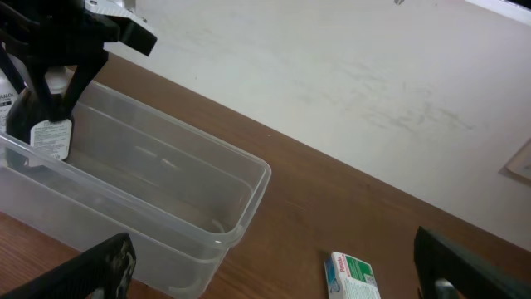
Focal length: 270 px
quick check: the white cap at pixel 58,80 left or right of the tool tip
left
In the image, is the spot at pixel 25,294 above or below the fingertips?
below
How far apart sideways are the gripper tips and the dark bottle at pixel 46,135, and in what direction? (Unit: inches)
left by 8 in
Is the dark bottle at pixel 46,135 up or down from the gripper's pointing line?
down
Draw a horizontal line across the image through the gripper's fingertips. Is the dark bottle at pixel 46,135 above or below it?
above
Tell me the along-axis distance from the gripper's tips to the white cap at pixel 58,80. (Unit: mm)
168 mm
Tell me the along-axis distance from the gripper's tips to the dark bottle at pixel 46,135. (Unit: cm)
16 cm
